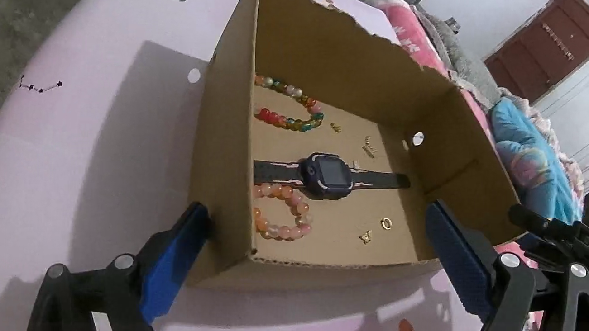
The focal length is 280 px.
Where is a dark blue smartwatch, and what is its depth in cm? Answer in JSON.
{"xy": [323, 175], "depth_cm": 24.7}
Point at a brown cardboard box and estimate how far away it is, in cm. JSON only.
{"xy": [368, 85], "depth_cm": 32.5}
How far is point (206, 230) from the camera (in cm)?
10.8
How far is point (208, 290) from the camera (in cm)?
15.2
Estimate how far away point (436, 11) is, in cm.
220.5
